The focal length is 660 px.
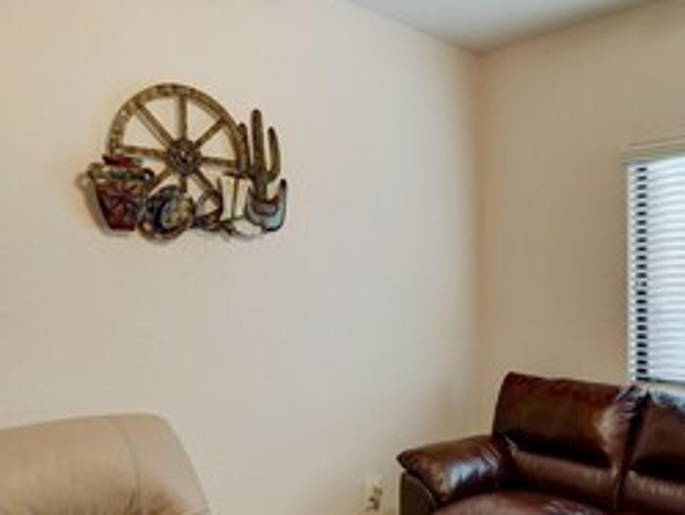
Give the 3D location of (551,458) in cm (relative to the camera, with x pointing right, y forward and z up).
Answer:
(101, 293, -95)

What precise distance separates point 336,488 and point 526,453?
3.04 feet

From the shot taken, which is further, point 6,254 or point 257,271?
point 257,271

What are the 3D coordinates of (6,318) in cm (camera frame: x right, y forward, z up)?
(-105, 232, -21)

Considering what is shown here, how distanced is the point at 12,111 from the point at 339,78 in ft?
4.64

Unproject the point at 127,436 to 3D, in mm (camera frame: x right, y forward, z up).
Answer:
(-583, 1970, -516)

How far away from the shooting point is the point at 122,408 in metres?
2.53

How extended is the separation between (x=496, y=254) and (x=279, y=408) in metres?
1.60

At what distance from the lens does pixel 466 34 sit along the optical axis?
11.8 ft

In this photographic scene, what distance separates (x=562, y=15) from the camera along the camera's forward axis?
328 cm

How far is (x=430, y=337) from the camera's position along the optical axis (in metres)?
3.57

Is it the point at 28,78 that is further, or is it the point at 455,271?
the point at 455,271

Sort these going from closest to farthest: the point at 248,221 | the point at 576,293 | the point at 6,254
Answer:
1. the point at 6,254
2. the point at 248,221
3. the point at 576,293

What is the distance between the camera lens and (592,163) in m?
3.31

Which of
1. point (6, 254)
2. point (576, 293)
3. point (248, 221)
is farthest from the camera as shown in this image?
point (576, 293)

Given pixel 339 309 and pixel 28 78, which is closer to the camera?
pixel 28 78

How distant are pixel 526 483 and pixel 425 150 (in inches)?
71.2

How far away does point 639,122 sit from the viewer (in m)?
3.12

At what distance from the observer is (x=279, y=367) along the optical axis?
294 cm

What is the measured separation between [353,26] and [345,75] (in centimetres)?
26

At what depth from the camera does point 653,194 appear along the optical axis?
3.08 meters

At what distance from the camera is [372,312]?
10.8 ft

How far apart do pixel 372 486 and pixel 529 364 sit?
110 cm
